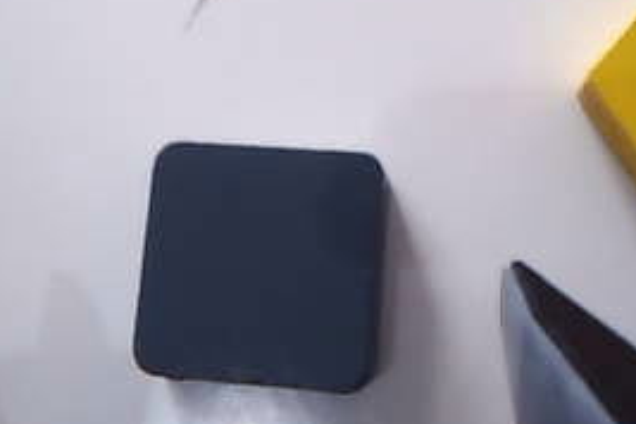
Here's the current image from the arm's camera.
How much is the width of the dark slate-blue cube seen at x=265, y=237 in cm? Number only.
3.4
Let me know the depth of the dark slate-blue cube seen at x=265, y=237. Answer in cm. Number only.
15.3
